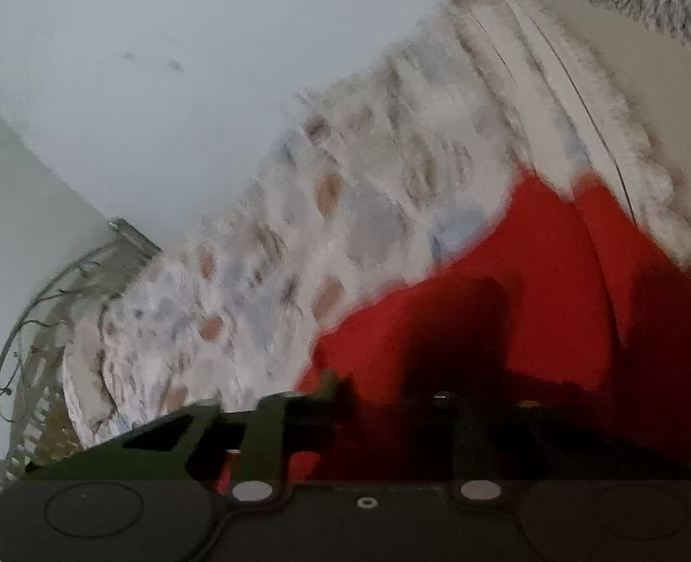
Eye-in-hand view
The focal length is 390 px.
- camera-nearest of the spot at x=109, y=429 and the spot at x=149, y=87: The spot at x=109, y=429
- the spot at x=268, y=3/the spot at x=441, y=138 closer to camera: The spot at x=441, y=138
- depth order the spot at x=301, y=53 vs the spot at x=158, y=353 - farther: The spot at x=301, y=53
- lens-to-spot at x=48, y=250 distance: 1499 mm
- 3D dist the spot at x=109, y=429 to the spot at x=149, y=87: 1317 mm
